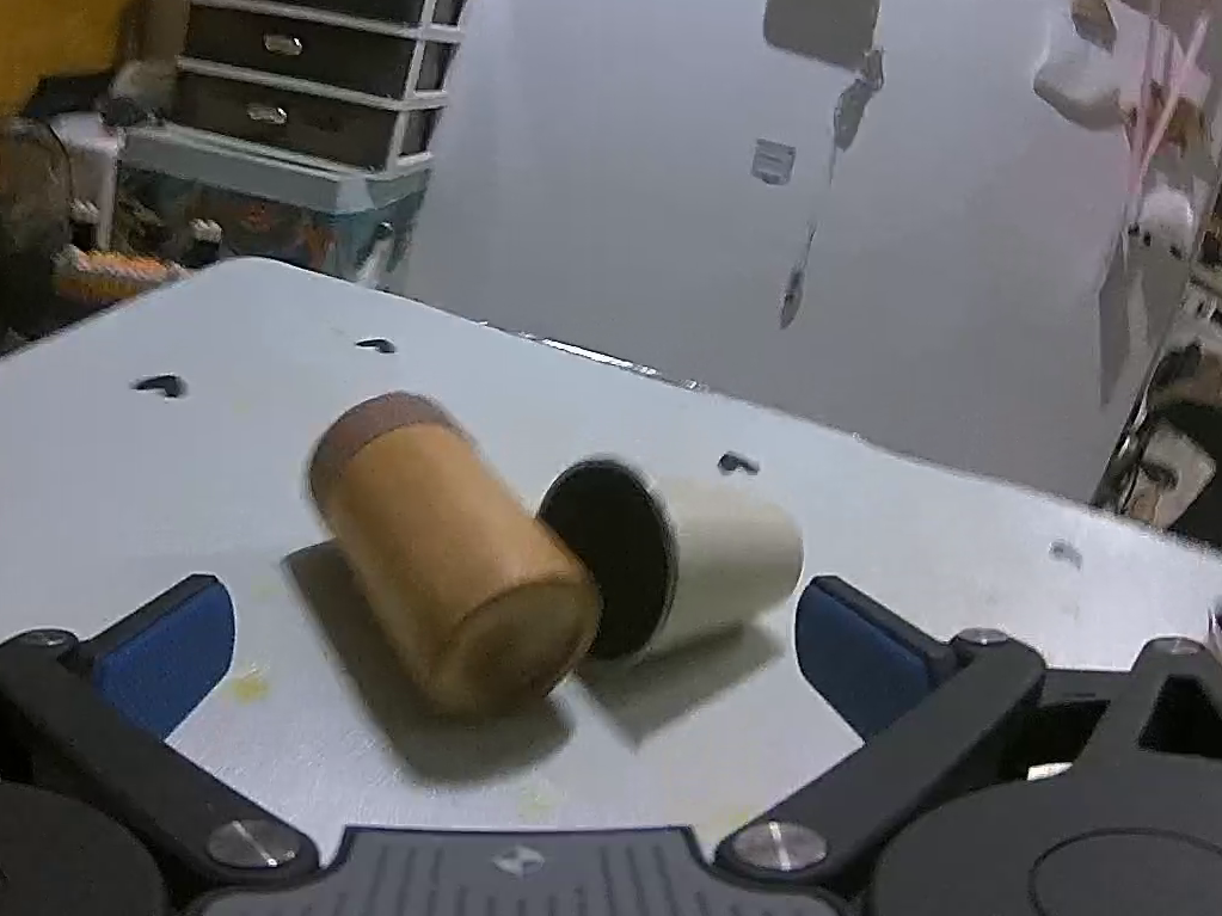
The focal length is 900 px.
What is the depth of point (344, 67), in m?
1.03
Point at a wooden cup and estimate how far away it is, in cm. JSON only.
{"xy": [489, 613], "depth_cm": 27.9}
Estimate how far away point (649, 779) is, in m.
0.29
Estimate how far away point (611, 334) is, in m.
1.28
